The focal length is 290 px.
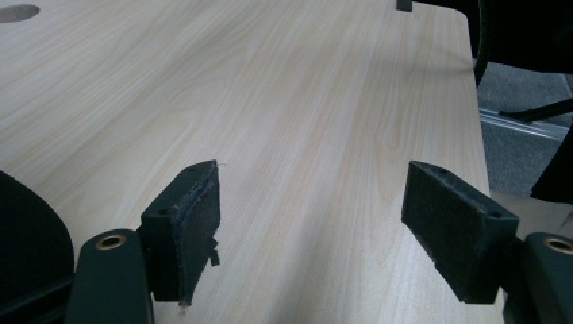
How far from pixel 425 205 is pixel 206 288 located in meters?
0.122

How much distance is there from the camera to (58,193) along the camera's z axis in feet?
0.628

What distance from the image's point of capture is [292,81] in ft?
0.920

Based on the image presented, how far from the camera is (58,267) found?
10.6cm

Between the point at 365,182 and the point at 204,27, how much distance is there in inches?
10.42

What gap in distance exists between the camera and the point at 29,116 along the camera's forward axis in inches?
9.25

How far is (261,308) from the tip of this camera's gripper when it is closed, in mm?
83

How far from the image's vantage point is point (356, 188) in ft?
0.670

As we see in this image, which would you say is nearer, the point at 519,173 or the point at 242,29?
the point at 242,29

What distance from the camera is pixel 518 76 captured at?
143.9 cm

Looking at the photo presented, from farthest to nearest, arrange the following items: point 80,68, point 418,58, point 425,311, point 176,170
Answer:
1. point 418,58
2. point 80,68
3. point 176,170
4. point 425,311

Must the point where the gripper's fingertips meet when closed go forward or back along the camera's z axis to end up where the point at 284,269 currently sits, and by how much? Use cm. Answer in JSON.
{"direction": "forward", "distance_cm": 5.3}

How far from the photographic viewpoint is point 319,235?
180 mm

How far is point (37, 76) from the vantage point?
26.9 cm

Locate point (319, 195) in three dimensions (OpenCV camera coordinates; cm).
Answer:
(2.2, 2.2, 20.0)

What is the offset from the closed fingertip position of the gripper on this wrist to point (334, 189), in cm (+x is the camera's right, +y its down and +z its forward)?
(2.3, 1.2, 8.9)

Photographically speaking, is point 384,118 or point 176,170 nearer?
point 176,170

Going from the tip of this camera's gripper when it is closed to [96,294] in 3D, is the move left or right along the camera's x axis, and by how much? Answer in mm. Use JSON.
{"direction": "left", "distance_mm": 44}

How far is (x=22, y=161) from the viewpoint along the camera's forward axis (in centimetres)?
20.6

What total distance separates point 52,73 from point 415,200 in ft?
1.084

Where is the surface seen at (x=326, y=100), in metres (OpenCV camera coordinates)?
(0.036, -0.056, 0.265)

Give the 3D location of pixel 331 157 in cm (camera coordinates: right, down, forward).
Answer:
(3.4, -0.4, 22.1)

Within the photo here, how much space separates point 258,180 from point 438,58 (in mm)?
251

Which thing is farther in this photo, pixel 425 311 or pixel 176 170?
pixel 176 170

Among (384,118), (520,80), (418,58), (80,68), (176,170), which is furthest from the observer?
(520,80)

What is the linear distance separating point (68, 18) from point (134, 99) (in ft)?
0.627

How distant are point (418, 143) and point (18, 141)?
30.7cm
